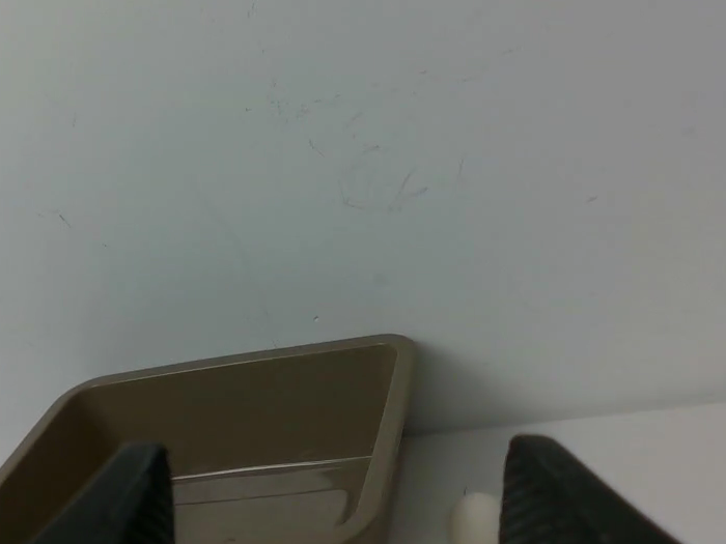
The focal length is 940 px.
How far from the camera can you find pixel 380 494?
538 mm

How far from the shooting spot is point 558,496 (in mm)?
100

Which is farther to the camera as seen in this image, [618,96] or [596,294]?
[596,294]

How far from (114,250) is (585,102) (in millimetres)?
362

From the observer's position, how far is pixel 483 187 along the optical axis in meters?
0.645

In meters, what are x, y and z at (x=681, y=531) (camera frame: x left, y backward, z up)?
(-0.190, -0.580, -0.155)

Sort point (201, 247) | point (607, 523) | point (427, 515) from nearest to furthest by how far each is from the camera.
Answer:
point (607, 523), point (427, 515), point (201, 247)

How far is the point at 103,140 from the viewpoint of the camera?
0.675m

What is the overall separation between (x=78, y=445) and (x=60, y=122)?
260mm

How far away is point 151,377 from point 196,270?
0.102m

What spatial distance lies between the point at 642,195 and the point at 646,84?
7.5 centimetres

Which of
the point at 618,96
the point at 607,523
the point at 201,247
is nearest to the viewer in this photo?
the point at 607,523

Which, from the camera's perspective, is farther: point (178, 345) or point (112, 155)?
point (178, 345)

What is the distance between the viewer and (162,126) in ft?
2.173

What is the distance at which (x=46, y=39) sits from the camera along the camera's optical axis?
646 millimetres

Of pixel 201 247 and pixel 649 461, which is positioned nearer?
pixel 649 461

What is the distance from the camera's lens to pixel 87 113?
66.7 centimetres

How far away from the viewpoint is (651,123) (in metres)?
0.608

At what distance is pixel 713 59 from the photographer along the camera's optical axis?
585 millimetres

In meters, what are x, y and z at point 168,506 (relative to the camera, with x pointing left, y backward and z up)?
(0.024, -0.116, -0.029)

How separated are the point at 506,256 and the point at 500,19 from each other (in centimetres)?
16.5

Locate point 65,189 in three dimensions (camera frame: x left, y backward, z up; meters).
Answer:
(0.224, -0.698, 0.063)

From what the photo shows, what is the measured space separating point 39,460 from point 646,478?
43.7cm
